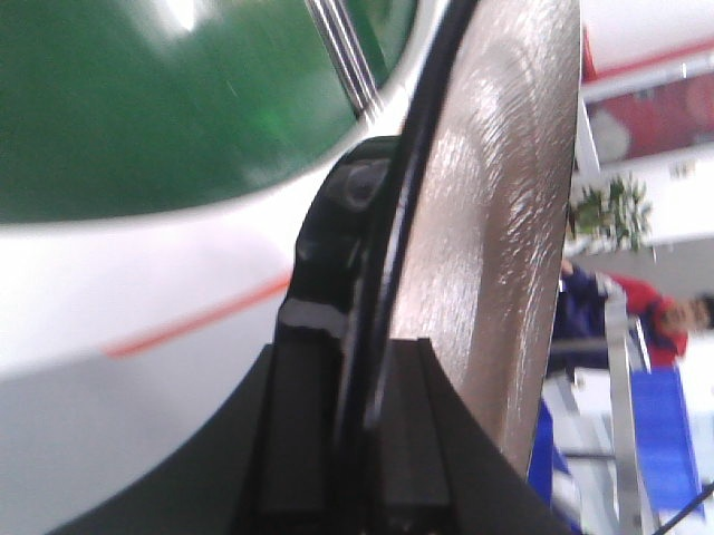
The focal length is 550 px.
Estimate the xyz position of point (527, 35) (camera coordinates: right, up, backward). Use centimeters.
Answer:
(5.8, 6.5, -17.2)

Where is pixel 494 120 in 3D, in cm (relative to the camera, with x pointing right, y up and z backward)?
(5.3, 4.3, -19.2)

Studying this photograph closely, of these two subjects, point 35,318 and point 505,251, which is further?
point 35,318

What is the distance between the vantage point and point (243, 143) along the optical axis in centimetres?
50.1

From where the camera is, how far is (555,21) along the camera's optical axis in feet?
0.61

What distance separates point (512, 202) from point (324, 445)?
0.553 ft

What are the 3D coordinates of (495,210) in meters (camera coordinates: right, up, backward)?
(0.061, 0.014, -0.220)

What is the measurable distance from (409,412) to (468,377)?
15.5 centimetres

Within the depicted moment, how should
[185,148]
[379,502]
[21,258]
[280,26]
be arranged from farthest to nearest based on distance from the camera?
[280,26] > [185,148] > [21,258] > [379,502]

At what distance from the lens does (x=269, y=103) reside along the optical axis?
54.0cm

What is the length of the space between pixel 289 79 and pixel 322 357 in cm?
51.1

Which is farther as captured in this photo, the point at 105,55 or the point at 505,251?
the point at 105,55

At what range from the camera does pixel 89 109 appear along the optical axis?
0.38 metres

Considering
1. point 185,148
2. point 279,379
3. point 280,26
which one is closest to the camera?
point 279,379

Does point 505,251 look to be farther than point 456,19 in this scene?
Yes

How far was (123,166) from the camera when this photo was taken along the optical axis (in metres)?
0.40

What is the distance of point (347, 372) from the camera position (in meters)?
0.09

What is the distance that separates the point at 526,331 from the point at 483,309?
0.03 m

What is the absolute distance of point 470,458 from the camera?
77mm

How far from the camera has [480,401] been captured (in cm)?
23.7

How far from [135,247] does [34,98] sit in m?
0.11

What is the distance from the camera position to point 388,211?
8.8cm

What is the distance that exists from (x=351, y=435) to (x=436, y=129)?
5.2 cm
